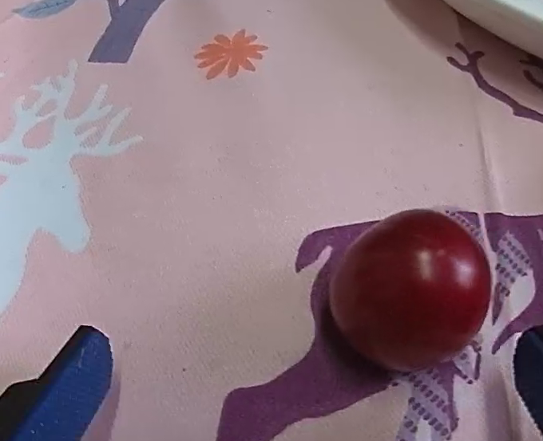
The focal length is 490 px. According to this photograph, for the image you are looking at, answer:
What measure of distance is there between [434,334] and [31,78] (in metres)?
0.21

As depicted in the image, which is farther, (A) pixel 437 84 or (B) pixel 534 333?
(A) pixel 437 84

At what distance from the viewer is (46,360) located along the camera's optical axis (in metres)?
0.13

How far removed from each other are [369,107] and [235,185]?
63 mm

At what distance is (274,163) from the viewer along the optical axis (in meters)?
0.17

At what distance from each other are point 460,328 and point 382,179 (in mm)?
71

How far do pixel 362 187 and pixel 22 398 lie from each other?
12.3cm

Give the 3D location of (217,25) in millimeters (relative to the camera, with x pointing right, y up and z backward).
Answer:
(-28, 96, -229)

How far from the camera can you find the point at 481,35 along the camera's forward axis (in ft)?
0.71

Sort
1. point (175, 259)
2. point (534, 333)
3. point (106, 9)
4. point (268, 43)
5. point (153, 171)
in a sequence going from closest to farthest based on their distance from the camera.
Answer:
point (534, 333)
point (175, 259)
point (153, 171)
point (268, 43)
point (106, 9)

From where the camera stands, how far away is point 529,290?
13.6 centimetres

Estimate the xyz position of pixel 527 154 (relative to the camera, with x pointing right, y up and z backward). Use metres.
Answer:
(0.097, 0.025, -0.167)

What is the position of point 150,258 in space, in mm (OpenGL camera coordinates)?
(-38, -12, -153)

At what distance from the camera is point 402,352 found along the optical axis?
110mm

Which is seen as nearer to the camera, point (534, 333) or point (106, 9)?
point (534, 333)

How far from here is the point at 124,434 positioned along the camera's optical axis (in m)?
0.12

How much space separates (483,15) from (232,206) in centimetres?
13.6

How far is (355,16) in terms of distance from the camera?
0.745 feet

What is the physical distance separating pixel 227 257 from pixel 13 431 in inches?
3.49

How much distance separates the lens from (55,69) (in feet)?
0.72

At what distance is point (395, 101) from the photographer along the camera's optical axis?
0.19 metres

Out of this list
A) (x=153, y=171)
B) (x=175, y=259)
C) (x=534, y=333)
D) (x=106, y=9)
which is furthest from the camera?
(x=106, y=9)

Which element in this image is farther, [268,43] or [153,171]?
[268,43]
